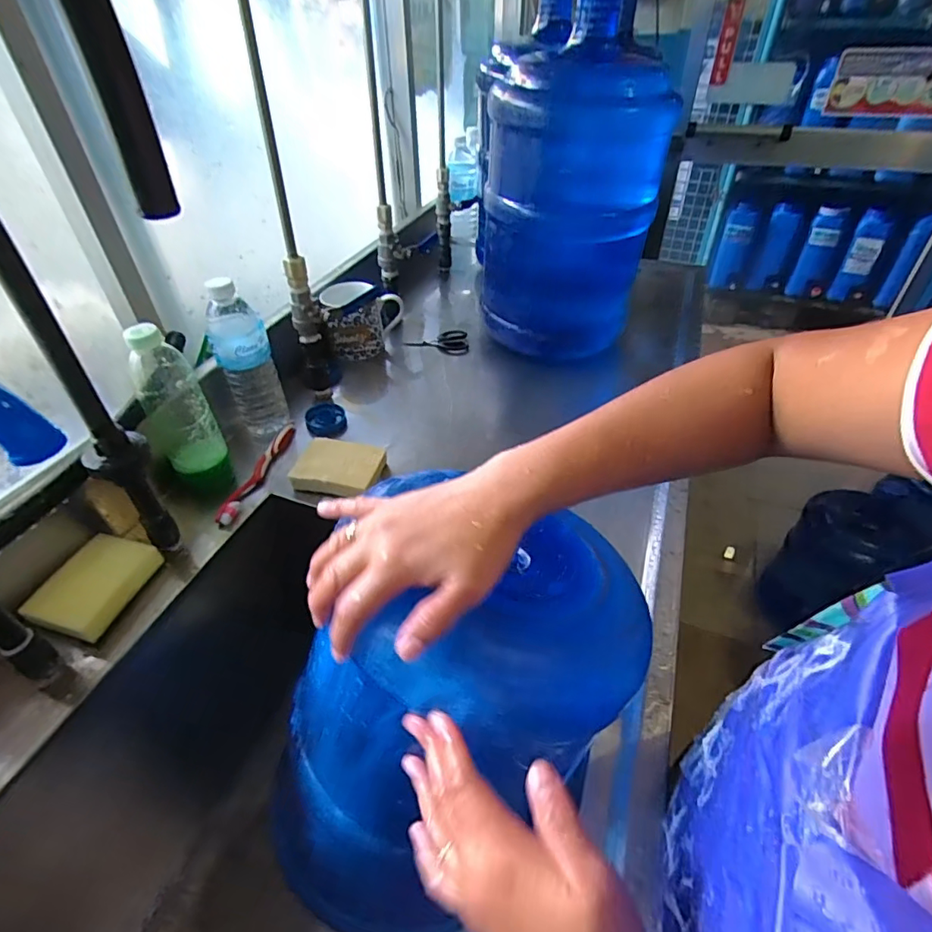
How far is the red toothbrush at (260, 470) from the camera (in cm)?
65.3
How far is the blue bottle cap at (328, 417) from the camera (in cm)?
73.7
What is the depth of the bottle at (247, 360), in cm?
65.4
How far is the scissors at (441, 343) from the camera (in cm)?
88.5
